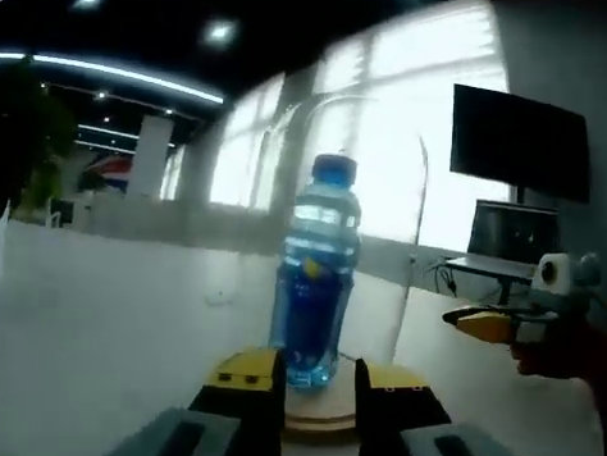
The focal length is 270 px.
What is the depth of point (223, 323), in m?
0.374
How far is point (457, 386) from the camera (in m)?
0.277
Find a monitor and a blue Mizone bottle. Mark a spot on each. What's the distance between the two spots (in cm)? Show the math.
Monitor: pixel (517, 141), depth ≈ 80.8 cm
Blue Mizone bottle: pixel (320, 246), depth ≈ 20.9 cm
Difference in the image plane ≈ 80.3 cm
Depth difference = 80.8 - 20.9 = 59.9 cm
Total distance = √(difference in the image plane² + depth difference²) = √(80.3² + 59.9²) = 100.2 cm
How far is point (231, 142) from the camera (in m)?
3.715
